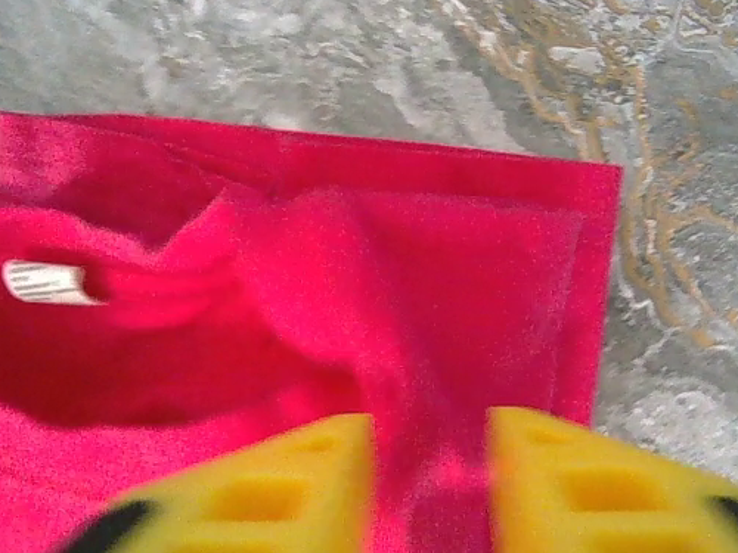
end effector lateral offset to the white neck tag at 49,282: 11.0 cm to the left
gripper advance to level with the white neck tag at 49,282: 7.3 cm
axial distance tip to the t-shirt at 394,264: 6.4 cm
